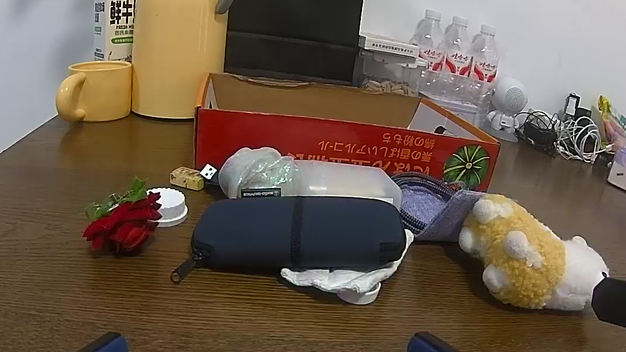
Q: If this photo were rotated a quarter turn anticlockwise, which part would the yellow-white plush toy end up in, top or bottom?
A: top
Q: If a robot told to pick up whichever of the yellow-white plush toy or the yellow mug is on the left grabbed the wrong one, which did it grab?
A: the yellow-white plush toy
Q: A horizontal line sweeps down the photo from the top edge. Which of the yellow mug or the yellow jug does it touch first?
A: the yellow jug
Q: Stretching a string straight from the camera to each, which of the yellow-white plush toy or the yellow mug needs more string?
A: the yellow mug
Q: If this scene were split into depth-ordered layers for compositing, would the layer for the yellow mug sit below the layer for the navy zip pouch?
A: yes
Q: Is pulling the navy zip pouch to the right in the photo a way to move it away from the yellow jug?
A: yes
